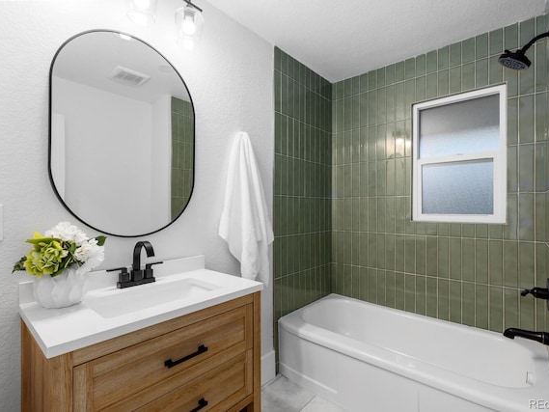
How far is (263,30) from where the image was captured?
6.65 ft

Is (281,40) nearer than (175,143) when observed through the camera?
No

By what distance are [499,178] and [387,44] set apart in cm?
125

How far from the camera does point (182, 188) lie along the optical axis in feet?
5.31

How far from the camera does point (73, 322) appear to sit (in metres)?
0.94

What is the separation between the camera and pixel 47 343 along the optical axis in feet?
2.59

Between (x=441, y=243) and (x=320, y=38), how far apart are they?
177cm

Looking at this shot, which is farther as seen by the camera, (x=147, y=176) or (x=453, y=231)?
(x=453, y=231)

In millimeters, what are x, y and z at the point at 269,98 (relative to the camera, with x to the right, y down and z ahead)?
(-33, -804, 2181)

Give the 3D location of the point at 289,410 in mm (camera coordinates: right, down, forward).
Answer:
(98, 1273, 1809)

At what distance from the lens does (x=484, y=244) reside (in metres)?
1.99

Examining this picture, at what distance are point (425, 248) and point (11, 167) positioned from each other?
2484mm

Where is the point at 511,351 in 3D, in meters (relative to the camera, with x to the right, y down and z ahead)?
(1.48, 0.91, 1.77)

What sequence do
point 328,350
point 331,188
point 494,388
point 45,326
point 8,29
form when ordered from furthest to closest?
point 331,188 → point 328,350 → point 494,388 → point 8,29 → point 45,326

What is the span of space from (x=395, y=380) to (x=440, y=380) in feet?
0.82

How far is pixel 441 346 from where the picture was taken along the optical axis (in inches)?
81.2

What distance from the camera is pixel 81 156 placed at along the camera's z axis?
127 cm

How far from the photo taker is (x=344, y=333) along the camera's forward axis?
99.0 inches

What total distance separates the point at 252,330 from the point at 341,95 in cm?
226

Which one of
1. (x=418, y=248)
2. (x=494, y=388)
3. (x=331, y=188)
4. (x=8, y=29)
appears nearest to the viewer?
(x=8, y=29)

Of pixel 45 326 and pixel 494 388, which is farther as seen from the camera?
pixel 494 388

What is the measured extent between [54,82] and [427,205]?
244 cm

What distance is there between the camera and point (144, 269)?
1418 mm
